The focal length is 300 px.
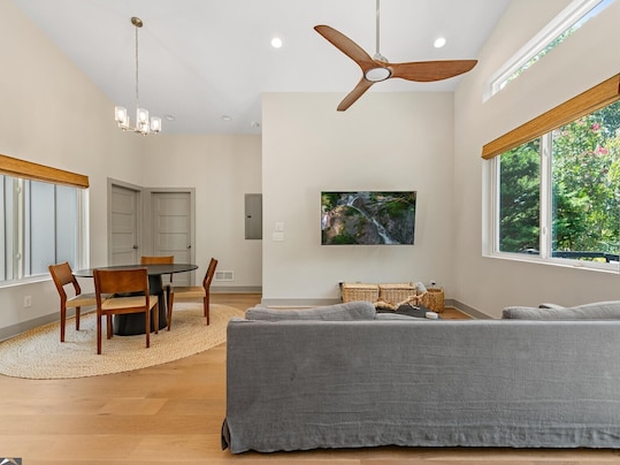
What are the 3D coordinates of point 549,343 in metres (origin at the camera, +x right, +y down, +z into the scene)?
(1.19, 0.55, 1.47)

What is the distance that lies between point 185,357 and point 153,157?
4420 millimetres

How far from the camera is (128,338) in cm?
327

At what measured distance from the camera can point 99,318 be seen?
282 centimetres

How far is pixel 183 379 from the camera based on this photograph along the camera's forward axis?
2385mm

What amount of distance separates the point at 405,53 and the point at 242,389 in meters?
4.21

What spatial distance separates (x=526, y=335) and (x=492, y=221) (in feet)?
8.82

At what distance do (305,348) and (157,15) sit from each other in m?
4.09

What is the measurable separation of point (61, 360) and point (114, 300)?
634mm

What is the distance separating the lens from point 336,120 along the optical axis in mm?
4601

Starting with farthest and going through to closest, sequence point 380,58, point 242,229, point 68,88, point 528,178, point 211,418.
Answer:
1. point 242,229
2. point 68,88
3. point 528,178
4. point 380,58
5. point 211,418

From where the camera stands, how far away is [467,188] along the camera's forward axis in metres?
4.19

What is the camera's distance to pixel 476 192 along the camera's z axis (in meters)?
3.95

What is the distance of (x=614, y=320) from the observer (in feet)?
4.95

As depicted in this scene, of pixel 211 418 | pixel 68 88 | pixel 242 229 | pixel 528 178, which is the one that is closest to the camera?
pixel 211 418

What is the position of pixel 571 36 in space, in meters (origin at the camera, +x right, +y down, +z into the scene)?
(2.21, -1.65, 2.53)

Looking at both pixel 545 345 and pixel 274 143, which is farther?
pixel 274 143

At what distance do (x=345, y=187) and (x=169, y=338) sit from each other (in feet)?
10.0

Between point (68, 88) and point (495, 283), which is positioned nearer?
point (495, 283)

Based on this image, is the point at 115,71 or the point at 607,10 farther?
the point at 115,71

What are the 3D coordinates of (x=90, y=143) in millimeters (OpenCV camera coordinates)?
(-3248, -1320, 4589)

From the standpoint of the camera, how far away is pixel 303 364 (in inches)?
59.8

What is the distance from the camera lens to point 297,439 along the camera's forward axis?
60.2 inches
